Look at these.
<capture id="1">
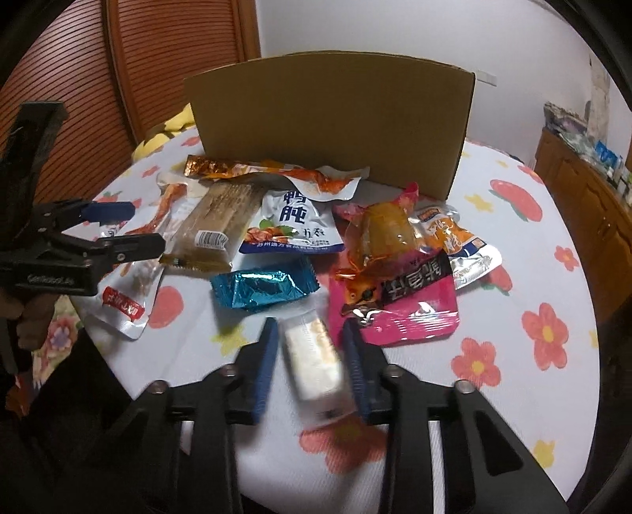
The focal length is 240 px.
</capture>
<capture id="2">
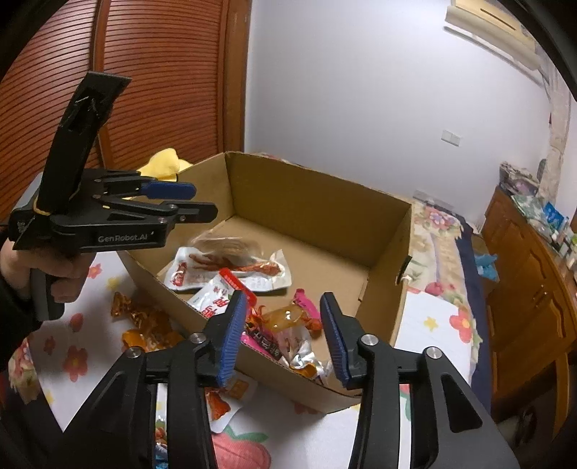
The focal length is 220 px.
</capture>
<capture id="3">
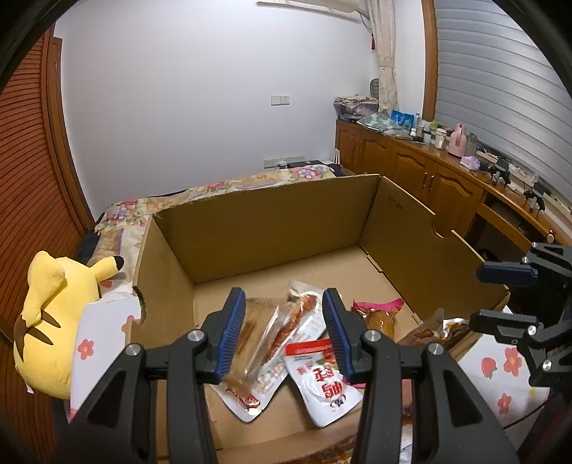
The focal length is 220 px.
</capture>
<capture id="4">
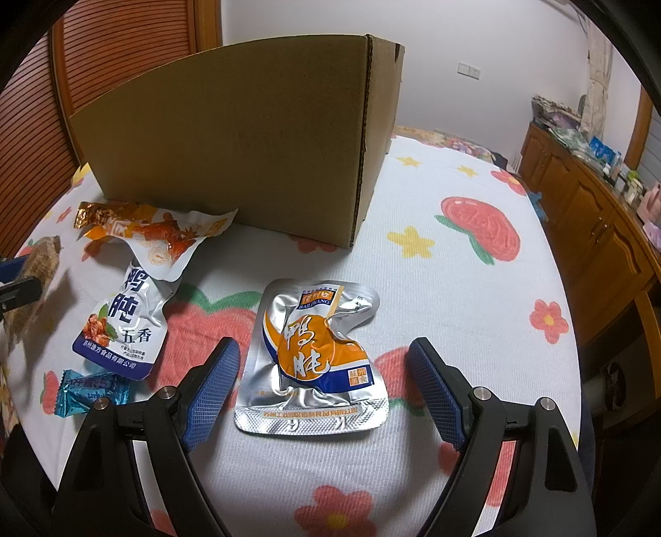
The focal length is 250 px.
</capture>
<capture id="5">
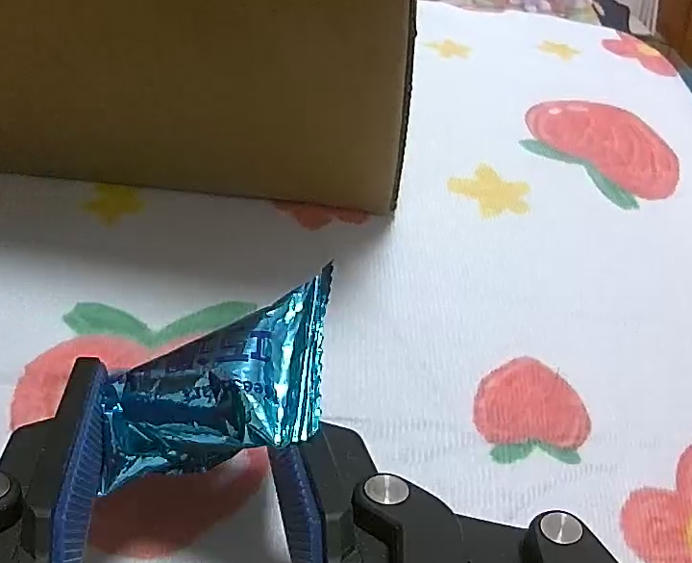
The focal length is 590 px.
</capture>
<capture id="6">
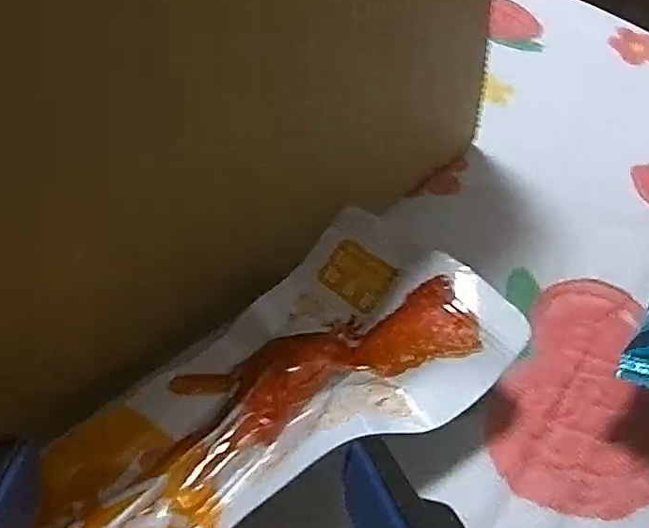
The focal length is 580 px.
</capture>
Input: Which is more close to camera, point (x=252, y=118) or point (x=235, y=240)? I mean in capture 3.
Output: point (x=235, y=240)
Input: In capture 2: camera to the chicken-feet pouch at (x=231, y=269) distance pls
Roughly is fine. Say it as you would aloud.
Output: two hundred ninety-one millimetres
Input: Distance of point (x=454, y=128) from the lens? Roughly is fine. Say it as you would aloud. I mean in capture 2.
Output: one thousand two hundred twenty-two millimetres
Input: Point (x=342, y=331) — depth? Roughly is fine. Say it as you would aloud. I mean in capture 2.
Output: eighty millimetres
